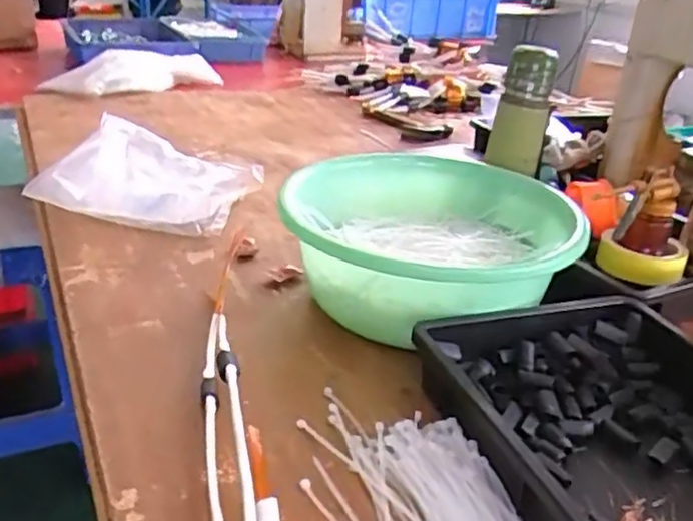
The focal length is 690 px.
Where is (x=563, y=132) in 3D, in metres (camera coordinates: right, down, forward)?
(0.350, -0.206, 1.120)

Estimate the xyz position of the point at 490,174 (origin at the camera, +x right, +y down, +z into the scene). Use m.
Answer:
(0.171, -0.102, 0.824)

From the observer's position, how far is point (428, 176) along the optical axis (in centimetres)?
84.6

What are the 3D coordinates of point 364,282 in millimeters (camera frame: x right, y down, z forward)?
(16, 19, 621)

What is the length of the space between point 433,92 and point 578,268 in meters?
0.84

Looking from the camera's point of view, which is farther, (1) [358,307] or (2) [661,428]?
(1) [358,307]

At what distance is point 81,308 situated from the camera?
0.68 m

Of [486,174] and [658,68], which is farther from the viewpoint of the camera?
[658,68]

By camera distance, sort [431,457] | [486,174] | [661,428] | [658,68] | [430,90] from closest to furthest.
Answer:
[431,457]
[661,428]
[486,174]
[658,68]
[430,90]

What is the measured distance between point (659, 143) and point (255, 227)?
2.048 ft

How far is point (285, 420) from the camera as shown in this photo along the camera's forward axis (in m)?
0.57

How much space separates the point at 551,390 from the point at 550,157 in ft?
1.61

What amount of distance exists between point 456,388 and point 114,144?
0.60 metres

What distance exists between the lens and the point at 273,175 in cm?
113.2

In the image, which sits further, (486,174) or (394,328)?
(486,174)

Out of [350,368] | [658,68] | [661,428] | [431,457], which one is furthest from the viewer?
[658,68]

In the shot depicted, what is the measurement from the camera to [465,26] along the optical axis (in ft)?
8.56

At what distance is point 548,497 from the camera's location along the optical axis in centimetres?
44.4

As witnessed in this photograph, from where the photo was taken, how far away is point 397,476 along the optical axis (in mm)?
516

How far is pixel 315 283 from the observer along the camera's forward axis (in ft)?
2.25

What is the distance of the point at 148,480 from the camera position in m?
0.50

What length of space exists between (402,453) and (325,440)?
62mm

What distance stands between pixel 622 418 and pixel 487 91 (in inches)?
43.03
